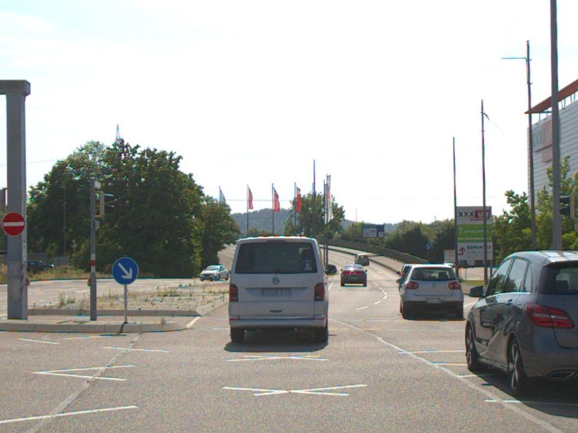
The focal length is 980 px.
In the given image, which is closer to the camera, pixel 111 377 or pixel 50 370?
pixel 111 377

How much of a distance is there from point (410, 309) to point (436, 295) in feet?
2.78

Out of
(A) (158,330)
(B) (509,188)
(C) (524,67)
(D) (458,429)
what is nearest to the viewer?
(D) (458,429)

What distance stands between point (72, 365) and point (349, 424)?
21.1 ft

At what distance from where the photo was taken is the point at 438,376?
12.3 meters

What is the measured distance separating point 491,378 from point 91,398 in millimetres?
4902

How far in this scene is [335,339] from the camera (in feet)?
63.3

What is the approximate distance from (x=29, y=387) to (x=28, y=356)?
426cm

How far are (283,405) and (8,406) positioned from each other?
282 cm

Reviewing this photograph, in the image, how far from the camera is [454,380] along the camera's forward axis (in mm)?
11923

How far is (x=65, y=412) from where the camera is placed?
9.53 metres

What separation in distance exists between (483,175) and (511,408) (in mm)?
55348

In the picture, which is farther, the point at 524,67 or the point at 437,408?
the point at 524,67

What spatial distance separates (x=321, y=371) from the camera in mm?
13091

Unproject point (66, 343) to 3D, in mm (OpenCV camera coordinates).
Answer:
(-4166, 2276, 18312)

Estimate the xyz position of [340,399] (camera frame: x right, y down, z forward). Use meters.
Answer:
(0.54, 1.85, 10.40)

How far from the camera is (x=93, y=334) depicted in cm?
2048

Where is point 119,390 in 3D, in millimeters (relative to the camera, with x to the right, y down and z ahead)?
(-1936, 1903, 11190)

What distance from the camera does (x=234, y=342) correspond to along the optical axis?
1826cm

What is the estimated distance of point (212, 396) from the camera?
10.7m

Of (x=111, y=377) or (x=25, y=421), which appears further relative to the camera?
(x=111, y=377)

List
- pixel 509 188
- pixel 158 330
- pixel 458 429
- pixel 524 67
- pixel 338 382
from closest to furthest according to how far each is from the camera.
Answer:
pixel 458 429 → pixel 338 382 → pixel 158 330 → pixel 524 67 → pixel 509 188

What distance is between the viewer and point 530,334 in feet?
32.2
